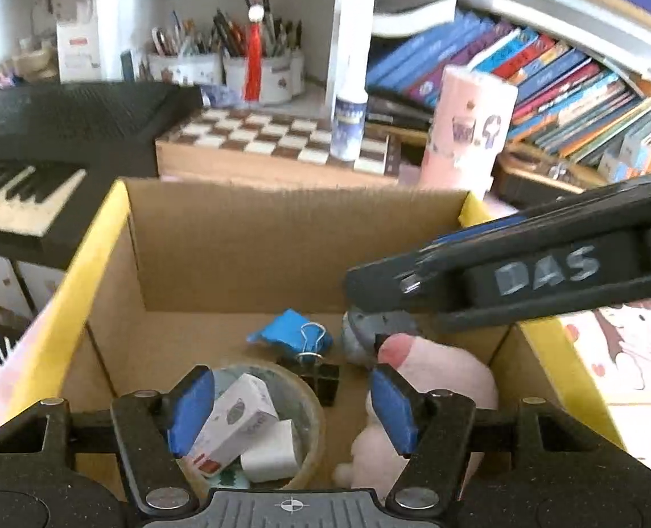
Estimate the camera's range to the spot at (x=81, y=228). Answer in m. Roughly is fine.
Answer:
0.37 meters
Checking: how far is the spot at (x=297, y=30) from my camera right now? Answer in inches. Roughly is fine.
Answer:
27 inches
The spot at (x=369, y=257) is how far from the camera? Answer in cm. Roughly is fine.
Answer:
30 centimeters
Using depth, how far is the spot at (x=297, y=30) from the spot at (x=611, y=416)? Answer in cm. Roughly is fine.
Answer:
75 centimeters
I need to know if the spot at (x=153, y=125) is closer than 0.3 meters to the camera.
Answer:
no
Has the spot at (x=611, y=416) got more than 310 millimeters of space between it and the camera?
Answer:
no
